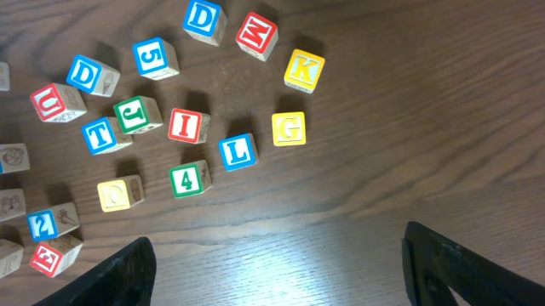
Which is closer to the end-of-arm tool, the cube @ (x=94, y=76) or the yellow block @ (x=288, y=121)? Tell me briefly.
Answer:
the yellow block
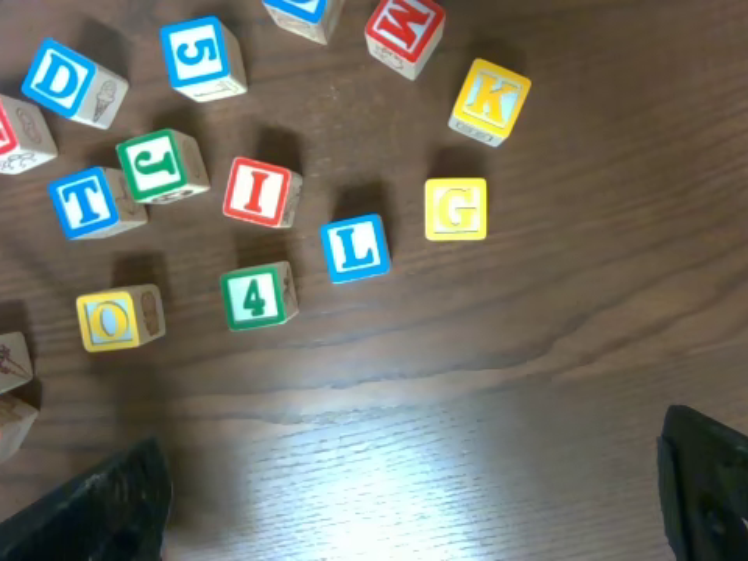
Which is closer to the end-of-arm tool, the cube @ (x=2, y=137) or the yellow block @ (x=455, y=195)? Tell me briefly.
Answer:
the yellow block
